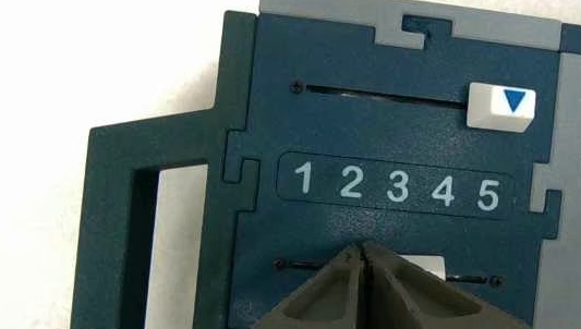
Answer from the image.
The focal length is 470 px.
Prompt: How far does the twin white cap at pixel (500, 107) lie from the point of view of this shot, in cm?
Response: approximately 13.3 centimeters

Prompt: Pixel (452, 235) nearer to the lens than pixel (12, 302)? Reply YES or NO.
Response: YES

Prompt: the depth at pixel (390, 123), in cm?
Response: approximately 14.8 centimeters

